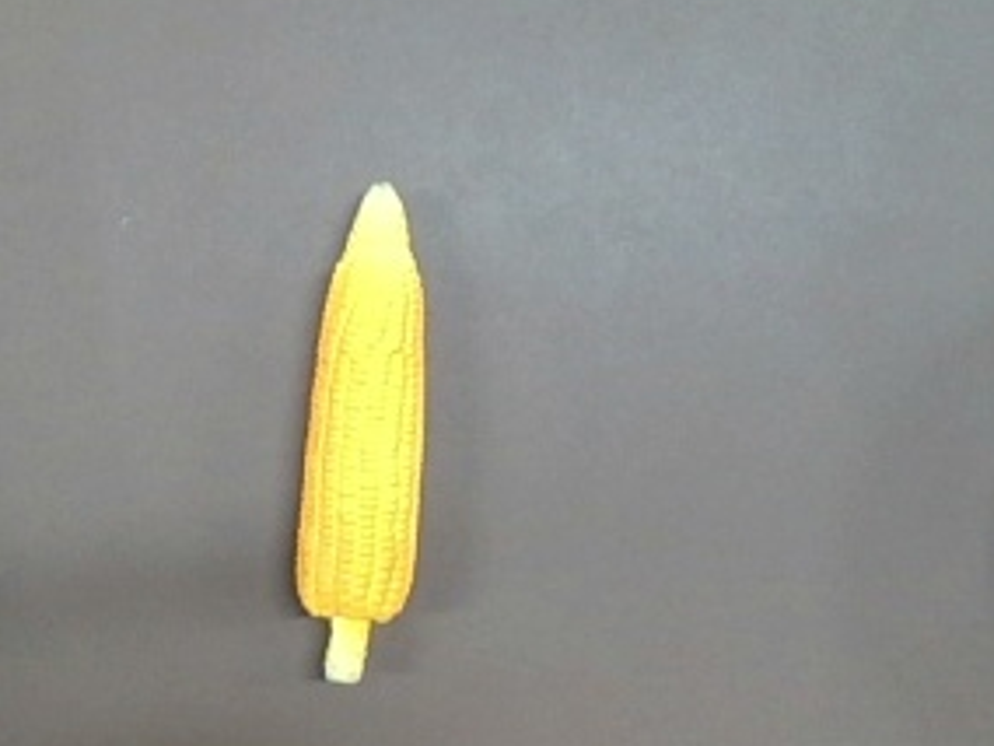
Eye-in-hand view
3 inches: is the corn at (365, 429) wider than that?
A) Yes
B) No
B
